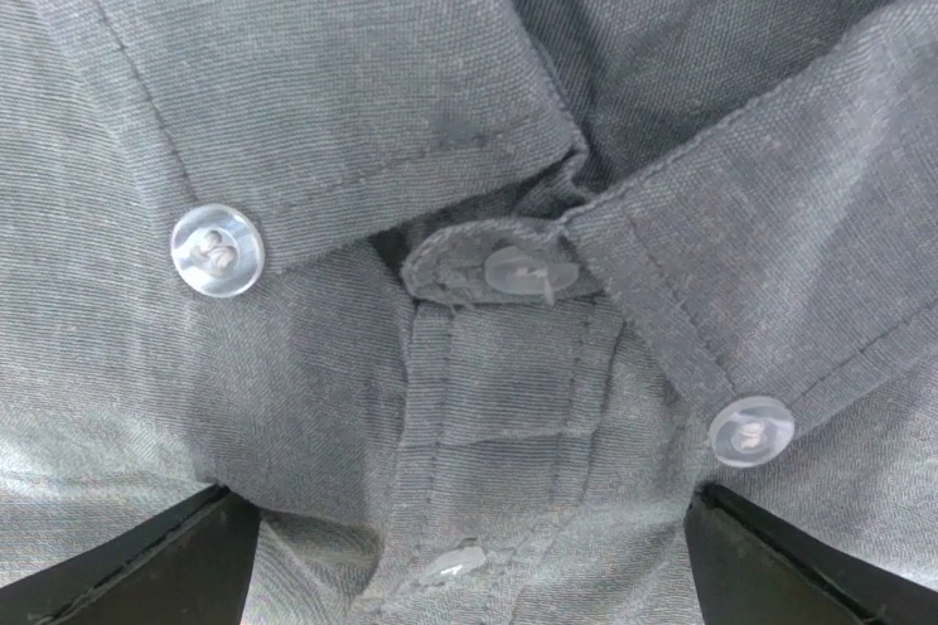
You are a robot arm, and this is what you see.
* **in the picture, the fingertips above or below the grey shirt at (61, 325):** Below
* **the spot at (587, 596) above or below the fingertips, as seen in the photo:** Below
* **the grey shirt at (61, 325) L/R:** Left
